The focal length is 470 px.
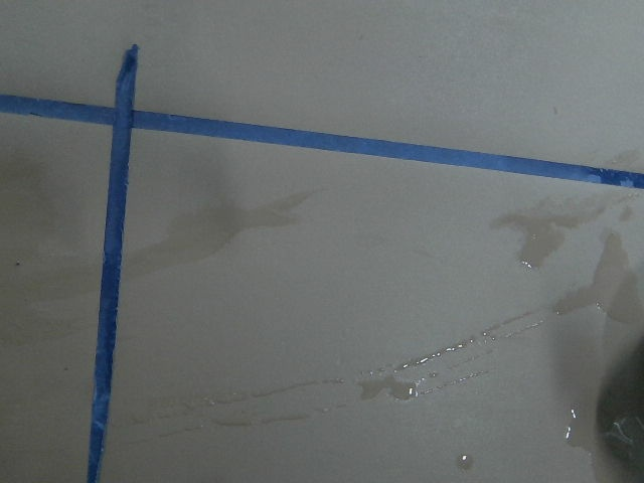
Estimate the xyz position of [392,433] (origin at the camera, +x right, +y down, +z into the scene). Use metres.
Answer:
(0.045, 0.122, 0.302)

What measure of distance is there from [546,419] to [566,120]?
0.201m

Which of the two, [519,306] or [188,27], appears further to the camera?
[519,306]

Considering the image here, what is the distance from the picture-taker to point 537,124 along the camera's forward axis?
30.5 cm

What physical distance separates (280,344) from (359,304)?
2.18 inches

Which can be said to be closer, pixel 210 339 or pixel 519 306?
pixel 210 339

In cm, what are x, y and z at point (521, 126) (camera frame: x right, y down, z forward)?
(12.9, -7.7, 30.4)

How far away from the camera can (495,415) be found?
31.2 cm

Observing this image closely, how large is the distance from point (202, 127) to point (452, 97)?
0.511 feet

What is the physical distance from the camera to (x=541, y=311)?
0.313 meters

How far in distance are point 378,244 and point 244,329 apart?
99 millimetres

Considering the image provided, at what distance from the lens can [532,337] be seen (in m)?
0.313

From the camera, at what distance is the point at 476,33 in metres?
0.296

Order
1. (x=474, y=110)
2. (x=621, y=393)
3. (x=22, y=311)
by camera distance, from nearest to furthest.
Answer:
1. (x=22, y=311)
2. (x=474, y=110)
3. (x=621, y=393)

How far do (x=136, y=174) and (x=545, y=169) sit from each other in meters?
0.258

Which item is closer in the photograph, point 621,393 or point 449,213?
point 449,213

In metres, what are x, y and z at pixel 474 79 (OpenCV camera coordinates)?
(0.097, -0.104, 0.297)

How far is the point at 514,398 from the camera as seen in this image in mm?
313

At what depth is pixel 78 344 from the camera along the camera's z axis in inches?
10.70

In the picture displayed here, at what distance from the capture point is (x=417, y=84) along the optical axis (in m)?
0.292

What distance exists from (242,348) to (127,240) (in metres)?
0.093

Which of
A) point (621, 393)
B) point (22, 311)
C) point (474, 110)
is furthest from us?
point (621, 393)

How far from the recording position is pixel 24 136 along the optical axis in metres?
0.262
